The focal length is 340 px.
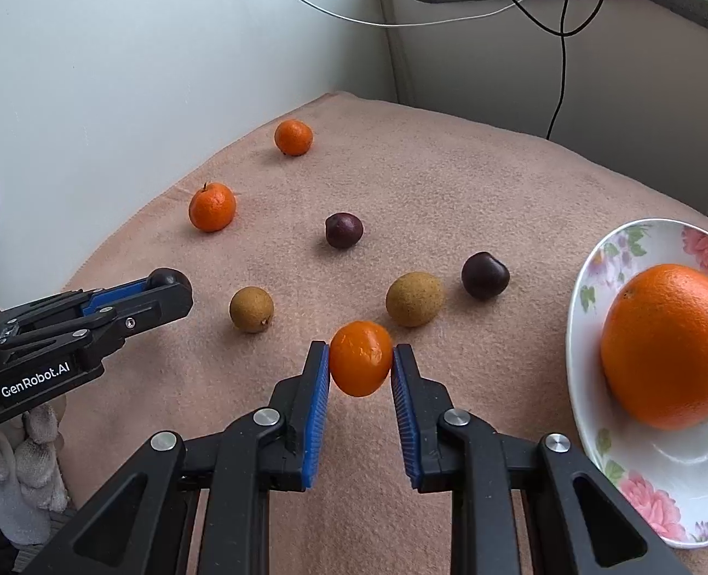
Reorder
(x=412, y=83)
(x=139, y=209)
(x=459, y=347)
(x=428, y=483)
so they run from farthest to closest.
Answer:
(x=412, y=83) > (x=139, y=209) > (x=459, y=347) > (x=428, y=483)

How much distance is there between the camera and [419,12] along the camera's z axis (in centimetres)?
34.4

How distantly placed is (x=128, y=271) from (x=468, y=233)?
274 millimetres

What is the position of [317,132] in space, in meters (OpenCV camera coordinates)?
(-0.038, -0.162, 0.327)

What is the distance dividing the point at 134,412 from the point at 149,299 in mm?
78

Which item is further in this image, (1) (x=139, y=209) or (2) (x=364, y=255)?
(1) (x=139, y=209)

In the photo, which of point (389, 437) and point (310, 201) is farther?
point (310, 201)

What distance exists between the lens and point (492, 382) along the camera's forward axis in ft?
0.468

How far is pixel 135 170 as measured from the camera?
0.877ft

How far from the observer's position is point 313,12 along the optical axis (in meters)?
0.311

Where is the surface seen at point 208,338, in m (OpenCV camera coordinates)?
(-0.087, 0.032, 0.189)

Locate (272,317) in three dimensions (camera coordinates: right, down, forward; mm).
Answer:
(-46, 17, 189)

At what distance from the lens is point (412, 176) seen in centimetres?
24.8

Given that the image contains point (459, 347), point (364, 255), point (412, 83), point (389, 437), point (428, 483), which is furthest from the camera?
point (412, 83)

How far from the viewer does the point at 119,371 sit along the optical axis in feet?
0.599

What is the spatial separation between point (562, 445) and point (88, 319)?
0.172 m

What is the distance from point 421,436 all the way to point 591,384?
83mm

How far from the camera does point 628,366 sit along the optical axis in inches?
3.54

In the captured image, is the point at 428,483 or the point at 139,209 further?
the point at 139,209

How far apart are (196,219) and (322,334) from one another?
151 mm

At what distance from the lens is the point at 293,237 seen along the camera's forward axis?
0.751 feet

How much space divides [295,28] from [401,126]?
0.620 ft

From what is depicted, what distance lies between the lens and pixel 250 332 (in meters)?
0.179
